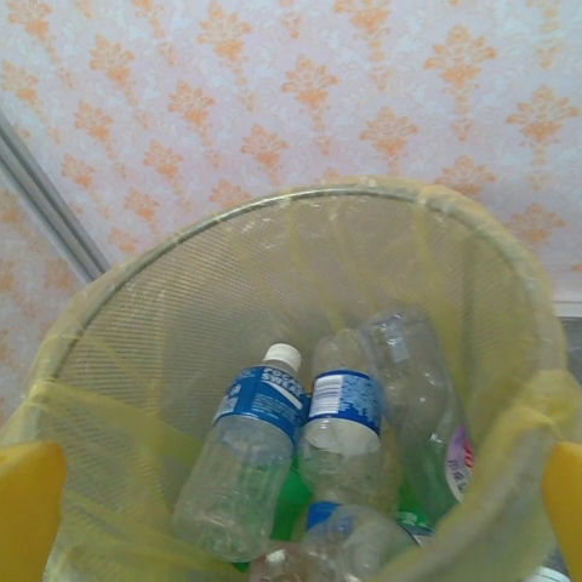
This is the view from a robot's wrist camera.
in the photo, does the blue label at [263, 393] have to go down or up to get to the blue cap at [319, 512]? Down
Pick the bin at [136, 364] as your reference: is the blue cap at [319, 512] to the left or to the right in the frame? Right
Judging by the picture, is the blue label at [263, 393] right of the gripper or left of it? Left
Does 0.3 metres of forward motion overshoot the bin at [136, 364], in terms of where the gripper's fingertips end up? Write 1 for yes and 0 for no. 1
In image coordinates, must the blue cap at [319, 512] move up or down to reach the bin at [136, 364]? Up
